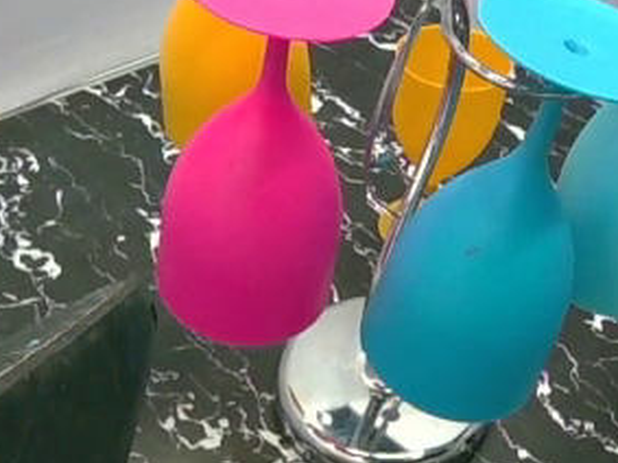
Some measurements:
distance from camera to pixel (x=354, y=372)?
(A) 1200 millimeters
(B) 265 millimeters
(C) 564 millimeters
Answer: C
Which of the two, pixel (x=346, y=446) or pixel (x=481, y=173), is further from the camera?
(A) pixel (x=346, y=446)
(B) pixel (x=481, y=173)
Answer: A
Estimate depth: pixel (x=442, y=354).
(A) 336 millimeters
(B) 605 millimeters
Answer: A
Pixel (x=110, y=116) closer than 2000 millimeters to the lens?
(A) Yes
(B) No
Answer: A
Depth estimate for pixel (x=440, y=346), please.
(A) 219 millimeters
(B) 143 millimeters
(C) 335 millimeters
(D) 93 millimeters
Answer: C
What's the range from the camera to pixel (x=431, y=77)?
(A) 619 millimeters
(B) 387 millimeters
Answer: A
